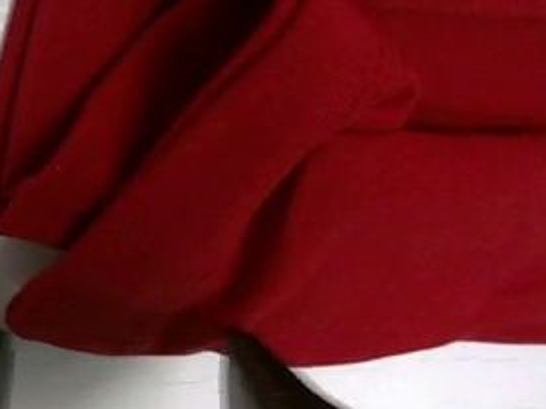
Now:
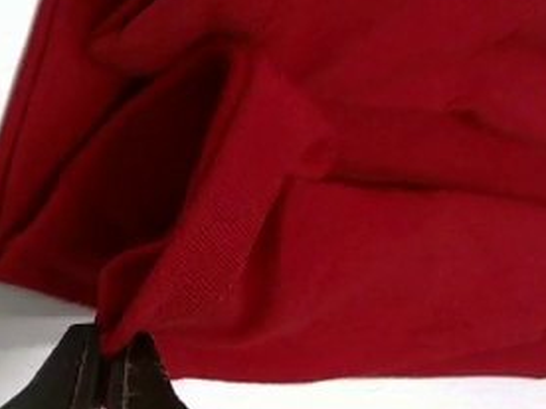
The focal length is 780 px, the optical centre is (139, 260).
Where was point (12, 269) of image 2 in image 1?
[21, 221]
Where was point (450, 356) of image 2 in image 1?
out of view
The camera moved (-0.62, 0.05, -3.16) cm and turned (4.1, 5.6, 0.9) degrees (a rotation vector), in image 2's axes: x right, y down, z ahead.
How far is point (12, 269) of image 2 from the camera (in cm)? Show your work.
In image 1: (21, 221)
Lens distortion: small
Without the rotation = (21, 221) rotated by (-4.1, -5.6, -0.9) degrees = (-58, 279)
Disparity in x = -58 − 12 = -70 px
Pixels from centre = -58 − 139 = -197 px
Depth = (focal length × move right − pixels from centre × move ahead) / disparity = (780 × (-0.62) − (-197) × (-3.16)) / (-70) = (-483.6 − 622.52) / (-70) = -1106.12 / (-70) = 15.8 cm
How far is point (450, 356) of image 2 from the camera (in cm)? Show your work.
In image 1: out of view, so can't triangulate
Estimated depth ≈ 25.4 cm
